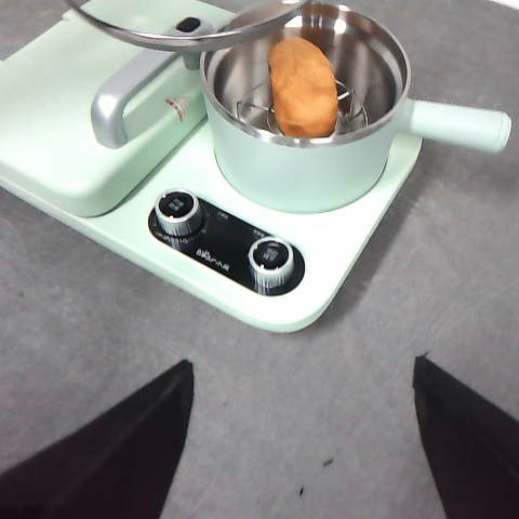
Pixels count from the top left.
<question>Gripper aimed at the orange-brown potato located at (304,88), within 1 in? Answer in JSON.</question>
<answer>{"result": false}</answer>
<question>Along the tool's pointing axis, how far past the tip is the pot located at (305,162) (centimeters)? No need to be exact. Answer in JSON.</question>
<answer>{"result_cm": 24}</answer>
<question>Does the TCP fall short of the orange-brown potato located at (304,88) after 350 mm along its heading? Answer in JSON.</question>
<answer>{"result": false}</answer>
